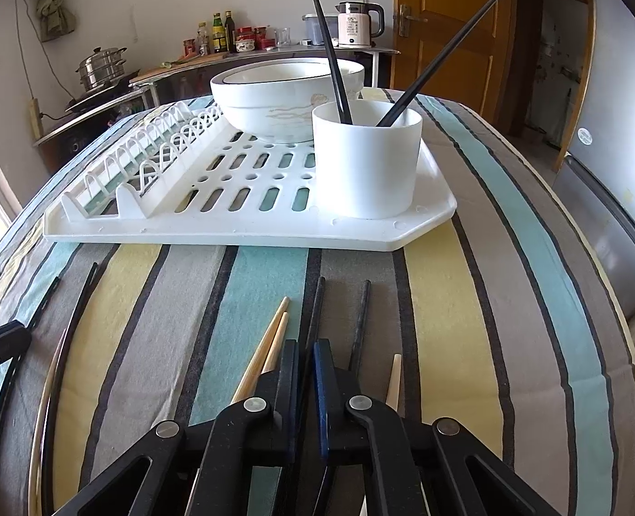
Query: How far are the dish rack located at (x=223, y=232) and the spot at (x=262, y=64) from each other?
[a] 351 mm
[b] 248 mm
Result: b
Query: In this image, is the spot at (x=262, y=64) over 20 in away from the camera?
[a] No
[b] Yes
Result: a
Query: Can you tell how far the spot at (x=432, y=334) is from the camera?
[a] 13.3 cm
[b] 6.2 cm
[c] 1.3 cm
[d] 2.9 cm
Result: a
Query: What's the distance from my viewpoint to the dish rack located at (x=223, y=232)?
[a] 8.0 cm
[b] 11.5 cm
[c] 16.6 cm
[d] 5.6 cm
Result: c
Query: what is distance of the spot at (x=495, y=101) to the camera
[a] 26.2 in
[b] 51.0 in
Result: b
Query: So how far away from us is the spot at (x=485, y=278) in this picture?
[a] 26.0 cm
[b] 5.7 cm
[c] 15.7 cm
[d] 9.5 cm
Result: c
